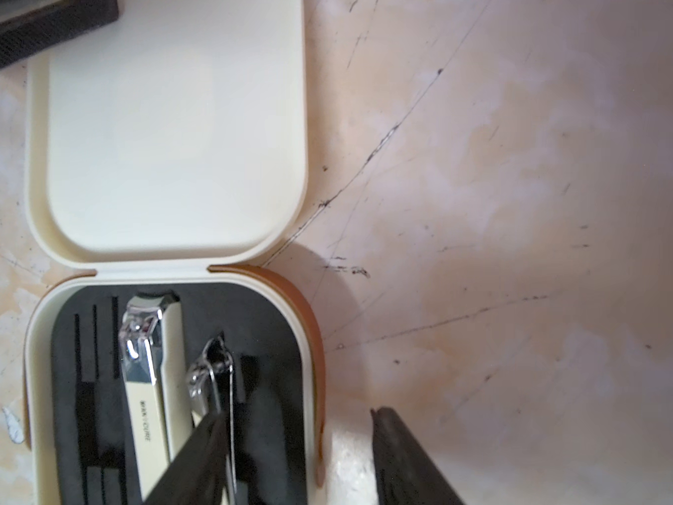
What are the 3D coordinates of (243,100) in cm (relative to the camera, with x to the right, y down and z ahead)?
(-3.3, -5.0, 11.5)

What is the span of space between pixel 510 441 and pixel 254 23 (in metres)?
0.157

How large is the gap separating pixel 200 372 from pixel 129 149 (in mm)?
81

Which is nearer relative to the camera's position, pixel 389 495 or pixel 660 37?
pixel 389 495

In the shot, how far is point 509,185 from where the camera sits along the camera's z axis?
115 millimetres

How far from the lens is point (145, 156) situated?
11.6 centimetres

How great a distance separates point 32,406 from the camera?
0.350 feet

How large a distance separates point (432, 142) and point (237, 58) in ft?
0.240

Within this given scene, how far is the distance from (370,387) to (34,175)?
0.149m

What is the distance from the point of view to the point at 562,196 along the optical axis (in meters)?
0.115

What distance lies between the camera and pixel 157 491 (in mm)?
62

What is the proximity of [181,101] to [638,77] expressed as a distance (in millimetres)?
146

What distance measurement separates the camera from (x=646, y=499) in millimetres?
115

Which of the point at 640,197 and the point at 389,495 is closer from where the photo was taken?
the point at 389,495

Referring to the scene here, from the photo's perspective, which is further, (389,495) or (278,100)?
(278,100)

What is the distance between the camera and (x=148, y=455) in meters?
0.104

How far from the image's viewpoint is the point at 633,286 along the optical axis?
11.4cm

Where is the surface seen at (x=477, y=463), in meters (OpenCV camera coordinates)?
(0.045, 0.064, 0.118)

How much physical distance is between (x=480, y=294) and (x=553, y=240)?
0.088 feet

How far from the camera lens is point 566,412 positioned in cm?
11.6

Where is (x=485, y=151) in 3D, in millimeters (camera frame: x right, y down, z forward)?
(47, -30, 115)
